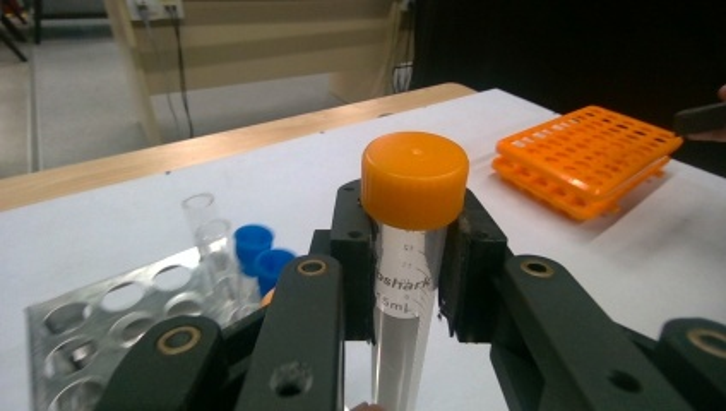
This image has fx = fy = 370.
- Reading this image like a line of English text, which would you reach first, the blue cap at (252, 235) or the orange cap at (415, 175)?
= the blue cap
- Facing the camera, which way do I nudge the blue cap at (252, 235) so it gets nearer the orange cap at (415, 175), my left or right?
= left
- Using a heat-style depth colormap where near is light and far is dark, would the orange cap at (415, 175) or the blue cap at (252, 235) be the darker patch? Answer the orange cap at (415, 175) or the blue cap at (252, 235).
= the blue cap
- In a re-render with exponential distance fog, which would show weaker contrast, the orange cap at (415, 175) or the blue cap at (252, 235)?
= the blue cap
